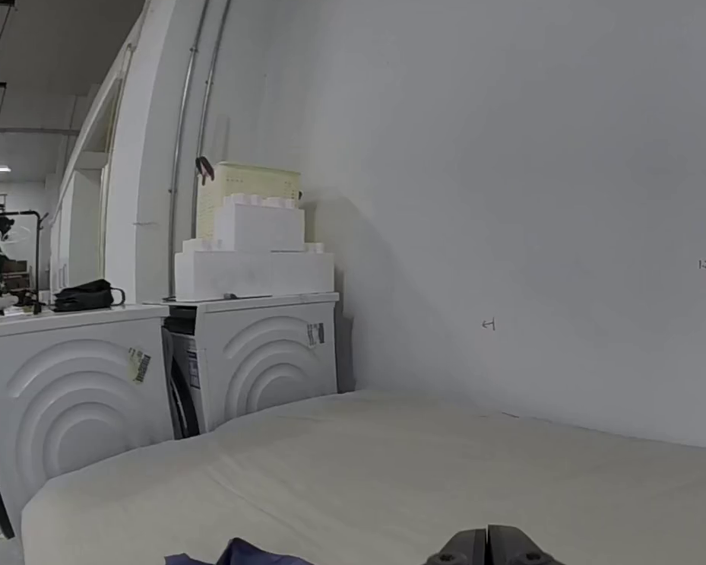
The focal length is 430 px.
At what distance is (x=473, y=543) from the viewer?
8.7 cm

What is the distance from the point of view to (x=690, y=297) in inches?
33.02

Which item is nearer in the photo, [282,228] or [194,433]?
[194,433]

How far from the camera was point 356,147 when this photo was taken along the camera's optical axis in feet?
5.801

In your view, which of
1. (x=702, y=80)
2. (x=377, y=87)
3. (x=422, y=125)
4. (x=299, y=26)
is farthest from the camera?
(x=299, y=26)

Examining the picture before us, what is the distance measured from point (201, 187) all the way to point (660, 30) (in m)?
1.671

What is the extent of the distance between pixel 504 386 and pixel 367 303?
0.661 m

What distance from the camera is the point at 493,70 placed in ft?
4.232

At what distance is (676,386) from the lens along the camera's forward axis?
0.851 metres

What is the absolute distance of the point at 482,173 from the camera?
4.323ft

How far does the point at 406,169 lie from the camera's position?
1.559m

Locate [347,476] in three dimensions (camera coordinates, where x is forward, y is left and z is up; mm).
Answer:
(810, 27, -379)

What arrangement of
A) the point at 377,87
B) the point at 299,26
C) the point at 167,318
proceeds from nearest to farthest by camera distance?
the point at 167,318
the point at 377,87
the point at 299,26

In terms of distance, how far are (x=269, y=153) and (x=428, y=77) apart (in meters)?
1.090

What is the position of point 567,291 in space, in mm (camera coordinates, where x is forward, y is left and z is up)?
(1099, -591, -16)

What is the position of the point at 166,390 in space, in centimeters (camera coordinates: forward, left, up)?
(118.9, 55.9, -28.4)

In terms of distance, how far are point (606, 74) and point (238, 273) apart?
1.271 m

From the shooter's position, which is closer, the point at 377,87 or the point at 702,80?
the point at 702,80

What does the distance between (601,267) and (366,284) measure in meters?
0.916

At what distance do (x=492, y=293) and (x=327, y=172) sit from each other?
0.979 m

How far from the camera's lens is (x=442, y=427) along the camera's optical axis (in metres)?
1.054

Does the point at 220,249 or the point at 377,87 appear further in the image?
the point at 377,87

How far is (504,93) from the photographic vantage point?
4.126ft
